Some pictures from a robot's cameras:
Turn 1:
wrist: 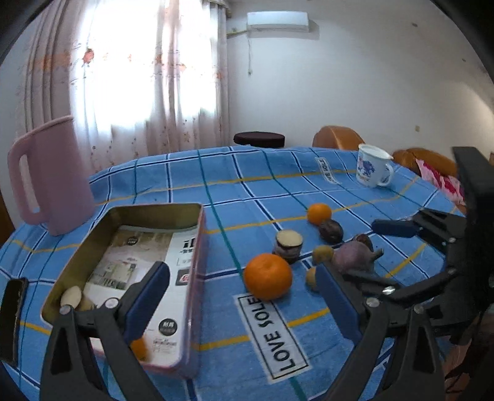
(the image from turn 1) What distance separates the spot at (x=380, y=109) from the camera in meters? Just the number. 1.80
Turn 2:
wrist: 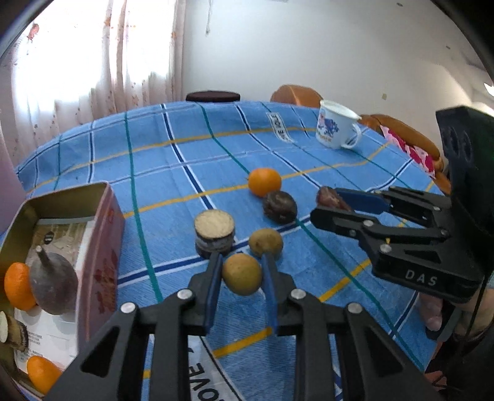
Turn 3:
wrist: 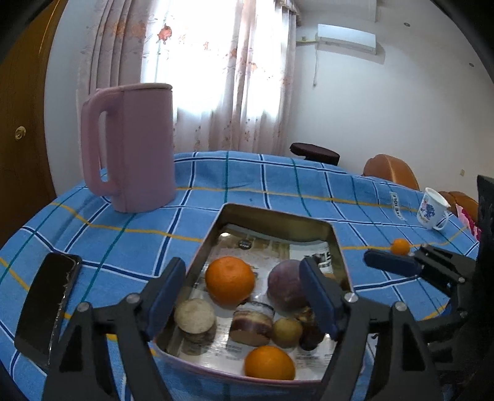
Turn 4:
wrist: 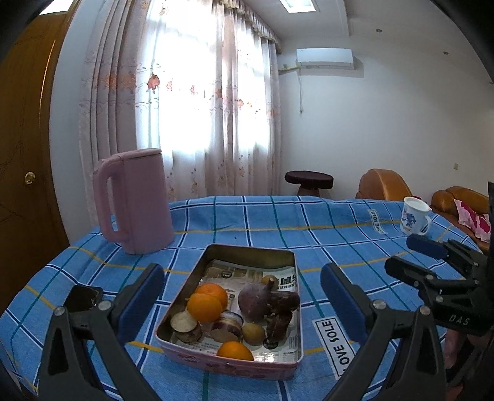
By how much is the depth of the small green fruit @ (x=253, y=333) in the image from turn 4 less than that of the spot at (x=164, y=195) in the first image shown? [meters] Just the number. 0.18
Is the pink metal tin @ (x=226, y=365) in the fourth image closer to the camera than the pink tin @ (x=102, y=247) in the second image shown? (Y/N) N
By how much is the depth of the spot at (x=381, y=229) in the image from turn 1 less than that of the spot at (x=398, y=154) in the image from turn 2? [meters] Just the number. 0.16
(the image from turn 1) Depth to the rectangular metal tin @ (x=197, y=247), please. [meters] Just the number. 0.18
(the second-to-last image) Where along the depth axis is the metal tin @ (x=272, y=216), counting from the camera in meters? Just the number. 0.25
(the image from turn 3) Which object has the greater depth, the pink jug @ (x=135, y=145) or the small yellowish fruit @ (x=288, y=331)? pink jug
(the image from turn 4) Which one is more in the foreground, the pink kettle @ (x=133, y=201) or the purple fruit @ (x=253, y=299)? purple fruit
